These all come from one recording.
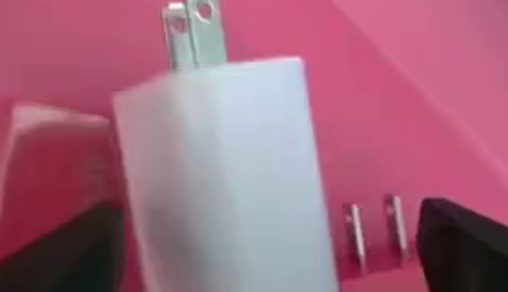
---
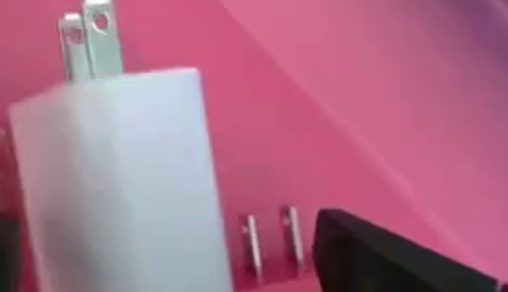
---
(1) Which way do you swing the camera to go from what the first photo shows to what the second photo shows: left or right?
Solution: right
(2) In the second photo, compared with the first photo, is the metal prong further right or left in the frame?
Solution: left
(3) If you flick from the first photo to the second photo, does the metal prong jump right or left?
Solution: left
